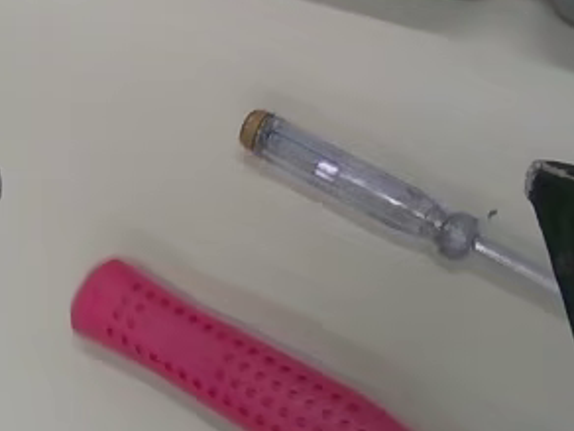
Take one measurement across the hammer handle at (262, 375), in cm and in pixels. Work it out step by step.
Real span ≈ 2.2 cm
Edge pixels: (233, 425), (278, 349)
Span in pixels = √((278 − 233)² + (425 − 349)²) = 88 px
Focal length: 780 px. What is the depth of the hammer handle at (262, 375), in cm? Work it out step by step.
Distance = focal length × real span / span in pixels = 780 × 2.2 / 88 = 19.5 cm
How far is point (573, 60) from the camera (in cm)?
20.9
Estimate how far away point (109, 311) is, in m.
0.211
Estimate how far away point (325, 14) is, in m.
0.237
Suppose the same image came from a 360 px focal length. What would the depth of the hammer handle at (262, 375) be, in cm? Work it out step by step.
Distance = focal length × real span / span in pixels = 360 × 2.2 / 88 = 9.0 cm
